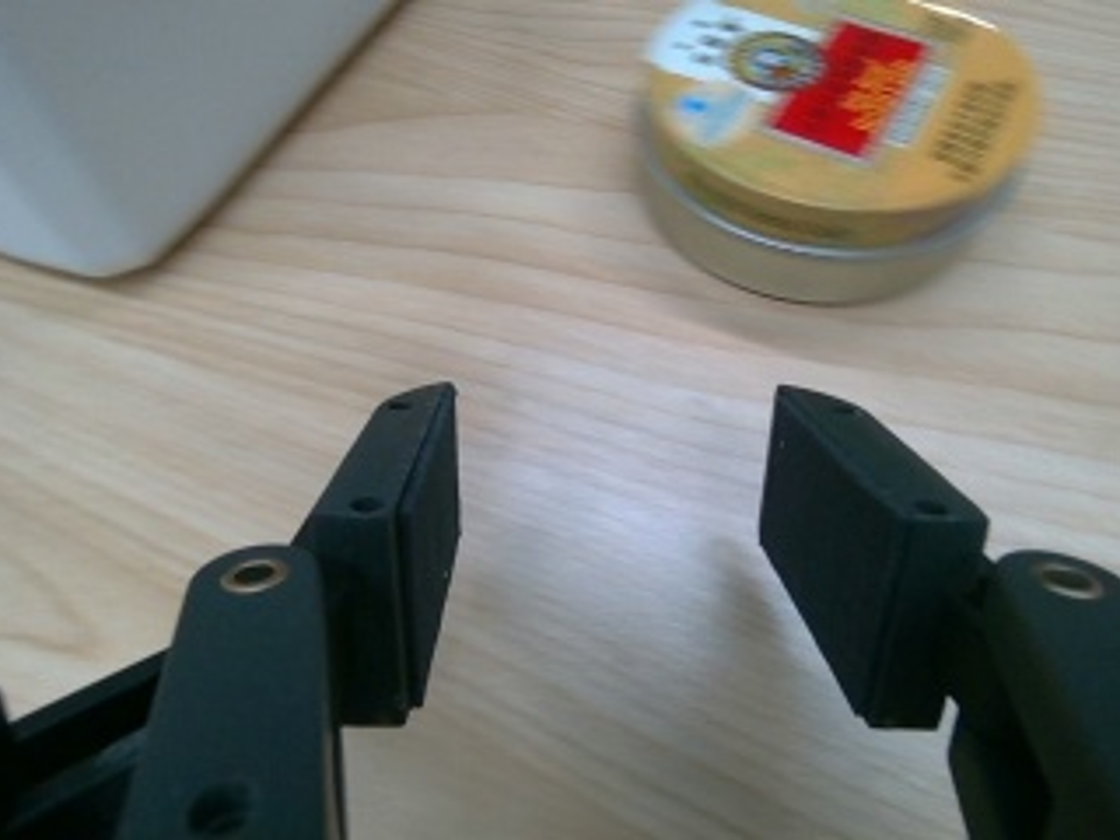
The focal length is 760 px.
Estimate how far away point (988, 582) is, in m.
0.066
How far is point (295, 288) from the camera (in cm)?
14.9
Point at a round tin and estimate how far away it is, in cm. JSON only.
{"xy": [838, 120], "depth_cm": 13.1}
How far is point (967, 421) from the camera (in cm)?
12.7
